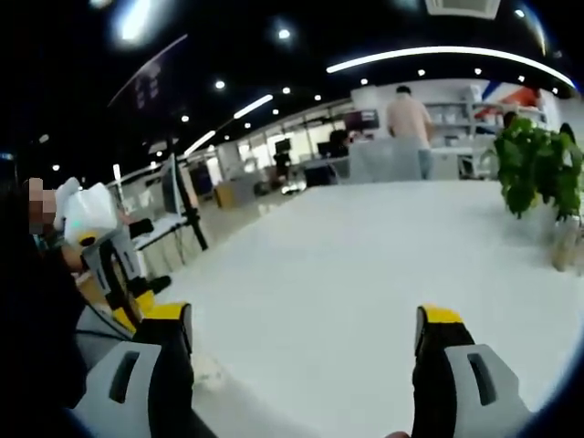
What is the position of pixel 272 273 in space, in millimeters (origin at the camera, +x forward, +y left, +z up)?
(460, 72, -125)

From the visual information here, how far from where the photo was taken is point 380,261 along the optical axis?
398mm

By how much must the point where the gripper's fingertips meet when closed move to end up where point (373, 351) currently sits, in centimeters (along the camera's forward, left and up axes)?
(7.8, -8.6, -11.9)

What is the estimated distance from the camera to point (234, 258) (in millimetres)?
581

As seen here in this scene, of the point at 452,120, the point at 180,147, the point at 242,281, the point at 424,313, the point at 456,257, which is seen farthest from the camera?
the point at 180,147

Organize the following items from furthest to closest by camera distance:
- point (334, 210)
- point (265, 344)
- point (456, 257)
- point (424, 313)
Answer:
point (334, 210) > point (456, 257) > point (265, 344) > point (424, 313)

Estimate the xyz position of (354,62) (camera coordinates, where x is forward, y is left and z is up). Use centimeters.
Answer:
(262.7, -99.4, 301.9)

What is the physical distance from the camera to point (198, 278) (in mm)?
504

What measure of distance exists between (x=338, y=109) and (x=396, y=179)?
5020 millimetres

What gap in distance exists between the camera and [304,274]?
0.426m

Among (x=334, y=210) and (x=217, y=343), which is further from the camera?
(x=334, y=210)

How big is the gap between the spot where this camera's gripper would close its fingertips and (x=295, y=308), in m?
0.227

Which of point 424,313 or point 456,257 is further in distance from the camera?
point 456,257

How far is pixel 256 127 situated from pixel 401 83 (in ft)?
14.376

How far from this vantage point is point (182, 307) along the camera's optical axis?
0.085 metres

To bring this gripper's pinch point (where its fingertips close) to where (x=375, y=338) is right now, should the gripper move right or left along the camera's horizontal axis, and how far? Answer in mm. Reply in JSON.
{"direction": "right", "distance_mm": 93}

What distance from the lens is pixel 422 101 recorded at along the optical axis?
3.328m

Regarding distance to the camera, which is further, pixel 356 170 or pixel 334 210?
pixel 356 170

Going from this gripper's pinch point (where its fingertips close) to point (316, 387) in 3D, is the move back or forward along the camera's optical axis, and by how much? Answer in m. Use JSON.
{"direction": "forward", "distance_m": 0.048}

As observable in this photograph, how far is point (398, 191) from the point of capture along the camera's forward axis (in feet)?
2.740

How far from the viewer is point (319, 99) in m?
4.693

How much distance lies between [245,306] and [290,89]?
491.9 cm

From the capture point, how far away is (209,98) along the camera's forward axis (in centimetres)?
315.7

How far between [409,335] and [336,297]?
0.506ft

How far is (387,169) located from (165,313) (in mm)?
1179

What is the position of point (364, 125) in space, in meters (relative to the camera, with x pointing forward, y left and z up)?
(2.688, -0.995, 1.537)

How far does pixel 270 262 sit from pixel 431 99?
5154 mm
